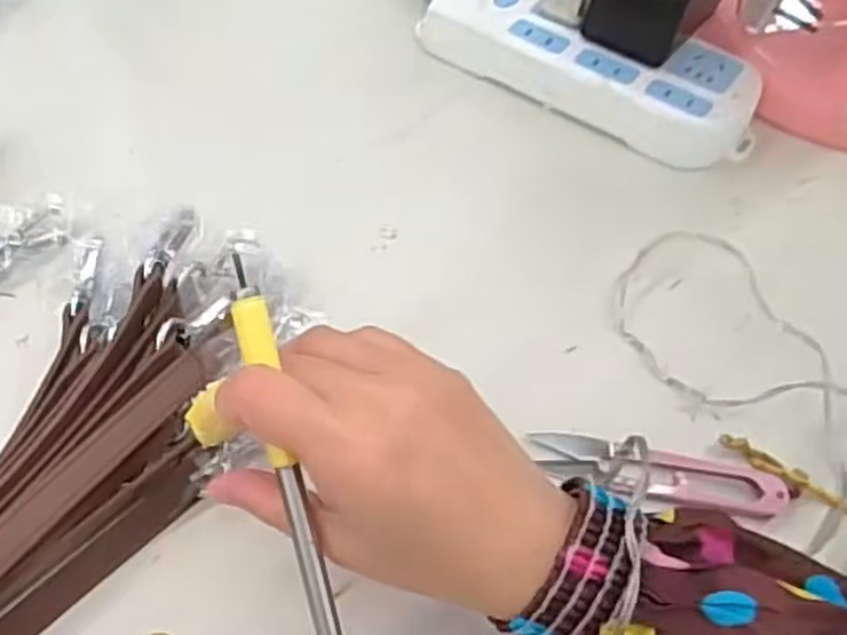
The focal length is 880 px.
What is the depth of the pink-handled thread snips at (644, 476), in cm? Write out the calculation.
Edge pixels: (522, 438), (792, 500)
Real size ≈ 11.6 cm
Size in the image = √((792 − 522)² + (500 − 438)²) = 277 px
Distance = focal length × real size ÷ size in the image = 880 × 11.6 ÷ 277 = 36.9 cm
